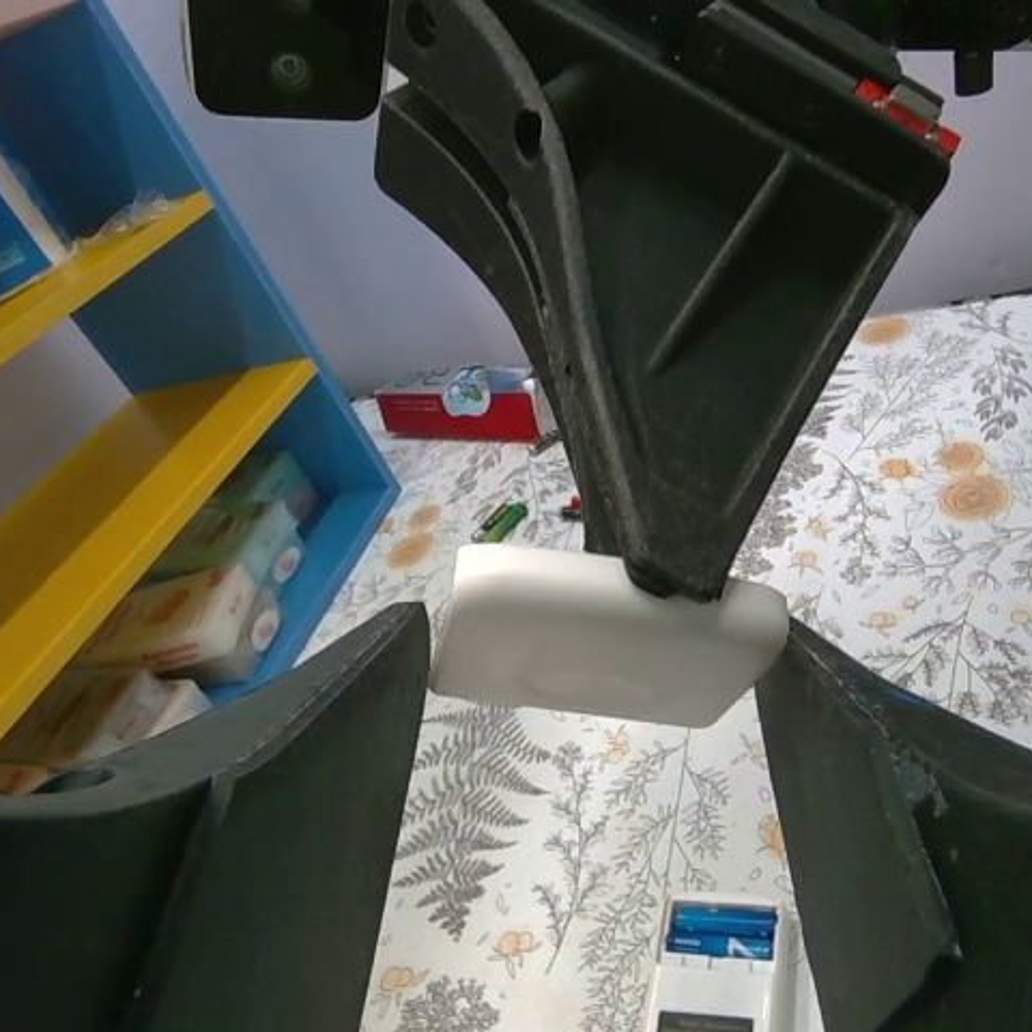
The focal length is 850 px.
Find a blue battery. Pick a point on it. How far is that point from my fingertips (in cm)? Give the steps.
Where the fingertips would meet: pixel (590, 625), depth ≈ 14.9 cm
Blue battery: pixel (740, 923), depth ≈ 34.5 cm
Ahead = object depth − fingertip depth = 34.5 − 14.9 = 19.6 cm
Right of the fingertips ≈ 6.0 cm
Down from the fingertips ≈ 14.6 cm
Distance = √(ahead² + right² + down²) = √(19.6² + 6.0² + 14.6²) = 25.2 cm
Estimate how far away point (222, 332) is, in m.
0.647
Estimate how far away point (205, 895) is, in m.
0.068
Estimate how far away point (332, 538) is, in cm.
68.9
